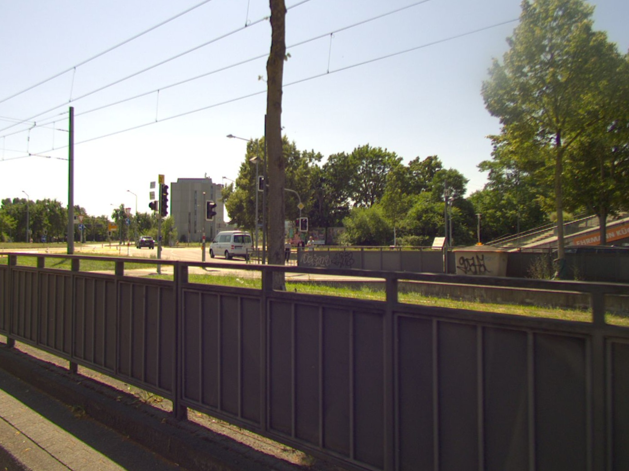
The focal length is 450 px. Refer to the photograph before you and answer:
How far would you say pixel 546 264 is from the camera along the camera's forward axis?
13.0 m

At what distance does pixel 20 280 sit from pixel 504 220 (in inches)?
2487

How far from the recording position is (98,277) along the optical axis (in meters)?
15.9

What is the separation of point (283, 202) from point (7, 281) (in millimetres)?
27259

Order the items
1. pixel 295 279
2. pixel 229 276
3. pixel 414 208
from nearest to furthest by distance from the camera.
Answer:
pixel 295 279, pixel 229 276, pixel 414 208

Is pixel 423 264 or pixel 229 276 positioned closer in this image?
pixel 423 264

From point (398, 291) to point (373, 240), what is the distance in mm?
55783

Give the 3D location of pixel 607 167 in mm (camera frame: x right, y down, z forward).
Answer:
(11972, -2767, 20136)

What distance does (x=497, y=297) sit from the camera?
10734 millimetres

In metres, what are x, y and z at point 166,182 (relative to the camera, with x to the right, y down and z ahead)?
(-6.30, -2.18, 18.55)

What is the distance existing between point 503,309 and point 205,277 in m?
9.88

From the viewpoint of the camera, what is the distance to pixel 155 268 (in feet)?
67.2

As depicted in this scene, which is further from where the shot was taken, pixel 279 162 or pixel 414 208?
pixel 279 162

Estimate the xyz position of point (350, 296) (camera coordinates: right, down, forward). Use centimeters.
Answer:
(89, 147, 1153)

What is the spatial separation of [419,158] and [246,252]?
52.5 meters

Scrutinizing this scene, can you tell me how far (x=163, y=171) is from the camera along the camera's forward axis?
18.8 m

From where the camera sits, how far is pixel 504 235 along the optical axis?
64.9 m

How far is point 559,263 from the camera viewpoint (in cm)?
1286

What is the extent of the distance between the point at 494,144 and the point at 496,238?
13515 mm

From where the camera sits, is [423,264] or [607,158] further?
[607,158]

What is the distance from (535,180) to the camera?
7142 cm

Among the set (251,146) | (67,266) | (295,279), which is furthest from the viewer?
(251,146)

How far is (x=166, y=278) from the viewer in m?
15.2
